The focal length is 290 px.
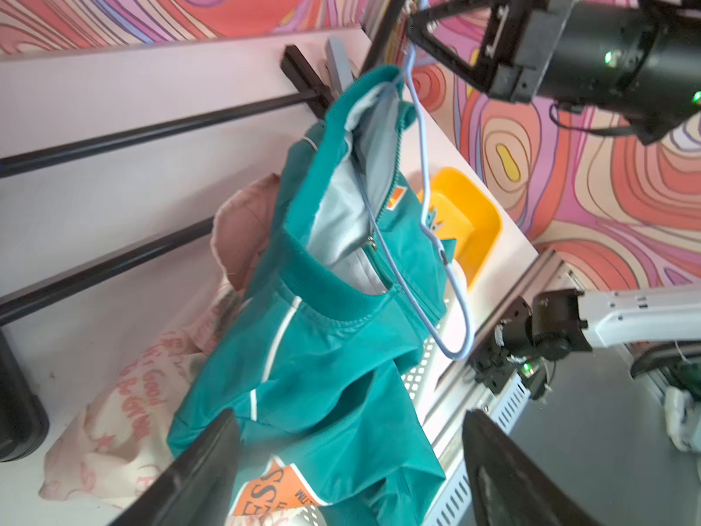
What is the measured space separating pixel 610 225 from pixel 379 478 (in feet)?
2.22

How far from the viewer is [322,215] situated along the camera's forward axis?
306 millimetres

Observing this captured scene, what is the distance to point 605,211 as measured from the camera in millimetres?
610

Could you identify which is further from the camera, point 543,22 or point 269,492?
point 269,492

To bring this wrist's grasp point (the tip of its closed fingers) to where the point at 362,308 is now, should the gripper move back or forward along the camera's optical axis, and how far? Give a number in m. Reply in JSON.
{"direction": "forward", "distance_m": 0.087}

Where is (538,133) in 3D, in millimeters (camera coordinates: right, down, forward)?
(404, -261, 634)

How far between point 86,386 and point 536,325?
1.902ft

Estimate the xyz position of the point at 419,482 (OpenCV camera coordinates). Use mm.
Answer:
(63, 190, 276)

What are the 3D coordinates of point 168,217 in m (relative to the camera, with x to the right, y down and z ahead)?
(-0.250, -0.059, 0.402)

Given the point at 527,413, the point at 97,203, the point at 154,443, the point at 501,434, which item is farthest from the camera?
the point at 527,413

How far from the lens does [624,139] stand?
53.8 centimetres

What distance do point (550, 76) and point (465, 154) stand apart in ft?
2.00

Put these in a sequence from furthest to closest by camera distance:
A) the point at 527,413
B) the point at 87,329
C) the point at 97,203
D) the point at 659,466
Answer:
1. the point at 659,466
2. the point at 527,413
3. the point at 97,203
4. the point at 87,329

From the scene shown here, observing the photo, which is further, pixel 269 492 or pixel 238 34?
pixel 238 34

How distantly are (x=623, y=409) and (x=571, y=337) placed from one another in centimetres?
34.6

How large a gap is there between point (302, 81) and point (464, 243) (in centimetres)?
44.6

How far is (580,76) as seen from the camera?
0.20m

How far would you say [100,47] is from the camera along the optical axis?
0.47 meters

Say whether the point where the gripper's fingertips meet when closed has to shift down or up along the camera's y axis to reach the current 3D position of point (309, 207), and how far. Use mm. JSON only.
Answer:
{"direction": "up", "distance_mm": 92}

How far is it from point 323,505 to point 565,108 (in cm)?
35.2

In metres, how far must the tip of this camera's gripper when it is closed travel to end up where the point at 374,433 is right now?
0.20

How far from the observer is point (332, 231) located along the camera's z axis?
0.997ft

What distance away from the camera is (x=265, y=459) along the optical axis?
0.20 metres

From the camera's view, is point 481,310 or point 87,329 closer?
point 87,329

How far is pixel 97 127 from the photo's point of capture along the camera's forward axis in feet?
1.35

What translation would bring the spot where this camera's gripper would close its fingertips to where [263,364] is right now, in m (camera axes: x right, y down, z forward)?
(-0.053, 0.010, 0.088)

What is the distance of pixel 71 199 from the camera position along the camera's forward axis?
365 mm
